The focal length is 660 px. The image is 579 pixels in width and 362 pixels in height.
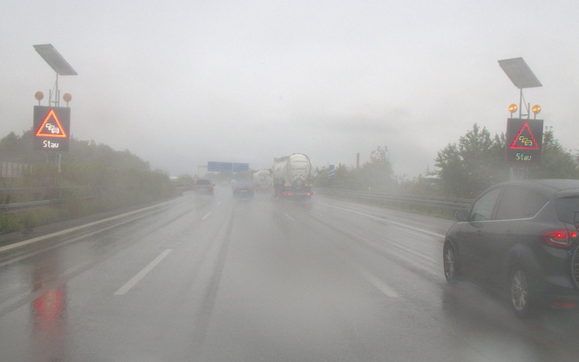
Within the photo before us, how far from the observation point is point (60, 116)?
26.2m

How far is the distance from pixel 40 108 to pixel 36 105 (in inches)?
7.3

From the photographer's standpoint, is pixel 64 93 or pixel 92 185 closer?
pixel 64 93

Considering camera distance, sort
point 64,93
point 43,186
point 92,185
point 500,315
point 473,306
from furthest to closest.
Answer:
point 92,185, point 64,93, point 43,186, point 473,306, point 500,315

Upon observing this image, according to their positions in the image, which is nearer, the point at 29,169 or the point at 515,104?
the point at 29,169

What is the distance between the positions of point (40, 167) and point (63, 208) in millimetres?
1699

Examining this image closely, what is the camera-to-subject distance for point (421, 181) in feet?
179

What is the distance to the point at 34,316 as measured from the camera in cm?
2605

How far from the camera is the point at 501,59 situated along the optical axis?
27.1 metres

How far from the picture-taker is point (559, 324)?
6784mm

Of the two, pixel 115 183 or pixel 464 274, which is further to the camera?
pixel 115 183

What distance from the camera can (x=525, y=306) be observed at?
7865mm

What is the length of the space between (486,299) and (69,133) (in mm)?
21198

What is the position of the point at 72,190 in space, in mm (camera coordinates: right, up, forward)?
(-8538, -356, 25523)

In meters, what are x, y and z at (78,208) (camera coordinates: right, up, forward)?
(-7.94, -0.99, 24.40)

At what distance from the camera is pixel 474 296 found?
8619 mm

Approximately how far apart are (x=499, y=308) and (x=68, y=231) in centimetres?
1426

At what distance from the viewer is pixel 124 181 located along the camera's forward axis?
34.4 m

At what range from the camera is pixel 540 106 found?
26728mm

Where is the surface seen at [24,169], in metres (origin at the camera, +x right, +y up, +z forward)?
(-9.10, 0.39, 22.16)

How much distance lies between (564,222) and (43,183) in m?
19.2

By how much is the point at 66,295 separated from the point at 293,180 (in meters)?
28.5

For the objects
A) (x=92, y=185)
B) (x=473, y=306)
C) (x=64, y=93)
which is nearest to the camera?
(x=473, y=306)
